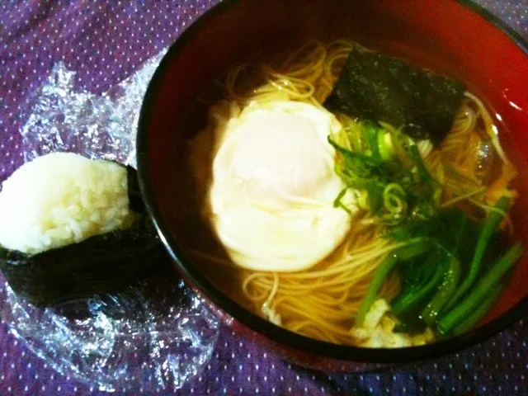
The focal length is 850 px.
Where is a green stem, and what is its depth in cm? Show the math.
Location: (481, 248)
Endpoints: (448, 308), (505, 196)
Span in the image = sqrt((505 - 448)**2 + (308 - 196)**2) = 126 px
True span ~ 4.7 cm
Depth = focal length * true span / span in the image = 850 * 4.7 / 126 = 31.7 cm
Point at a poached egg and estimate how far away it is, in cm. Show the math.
Location: (277, 186)
Endpoints: (275, 102), (279, 271)
Span in the image = sqrt((279 - 275)**2 + (271 - 102)**2) = 169 px
True span ~ 6.6 cm
Depth = focal length * true span / span in the image = 850 * 6.6 / 169 = 33.2 cm
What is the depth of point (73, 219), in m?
0.303
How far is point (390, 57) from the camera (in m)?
0.360
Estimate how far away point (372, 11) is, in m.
0.344
